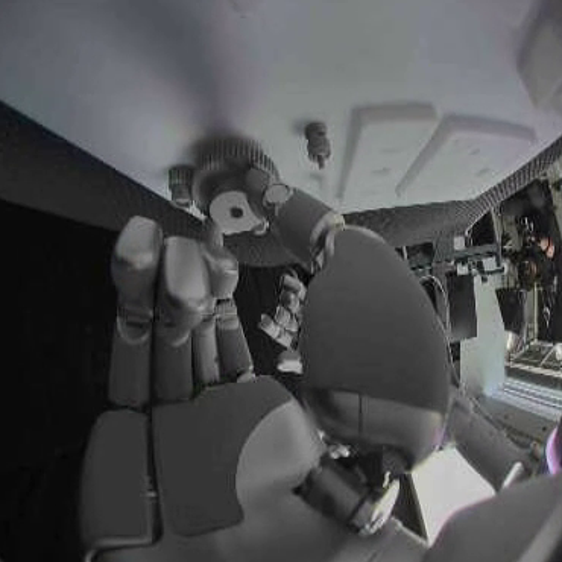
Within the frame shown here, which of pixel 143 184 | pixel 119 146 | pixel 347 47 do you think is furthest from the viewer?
pixel 143 184

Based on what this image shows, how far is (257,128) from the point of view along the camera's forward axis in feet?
0.339

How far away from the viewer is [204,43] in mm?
52

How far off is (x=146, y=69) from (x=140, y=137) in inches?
1.70

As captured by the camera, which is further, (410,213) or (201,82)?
(410,213)

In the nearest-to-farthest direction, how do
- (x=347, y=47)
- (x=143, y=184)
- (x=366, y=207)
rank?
(x=347, y=47) → (x=143, y=184) → (x=366, y=207)

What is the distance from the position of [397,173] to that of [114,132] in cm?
20.8

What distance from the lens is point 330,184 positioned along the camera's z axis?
179 mm

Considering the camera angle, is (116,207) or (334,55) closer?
(334,55)

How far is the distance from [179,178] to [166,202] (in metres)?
0.071

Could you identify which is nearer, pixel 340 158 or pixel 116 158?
pixel 116 158

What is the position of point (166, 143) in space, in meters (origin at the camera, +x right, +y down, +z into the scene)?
(-0.068, -0.066, 0.099)

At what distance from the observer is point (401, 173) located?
0.502 ft

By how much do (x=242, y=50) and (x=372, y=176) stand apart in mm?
133

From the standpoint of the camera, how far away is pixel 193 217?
0.736 ft

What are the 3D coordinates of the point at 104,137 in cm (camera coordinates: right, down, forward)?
(-10.0, -6.5, 7.6)

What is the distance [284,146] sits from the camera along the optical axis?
122 mm

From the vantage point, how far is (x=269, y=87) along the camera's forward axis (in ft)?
0.258

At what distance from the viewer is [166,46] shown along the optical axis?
4.8 cm

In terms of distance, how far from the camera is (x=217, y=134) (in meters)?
0.103

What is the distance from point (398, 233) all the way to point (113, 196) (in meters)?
0.496

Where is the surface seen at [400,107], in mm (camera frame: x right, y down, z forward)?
(71, -77, 90)
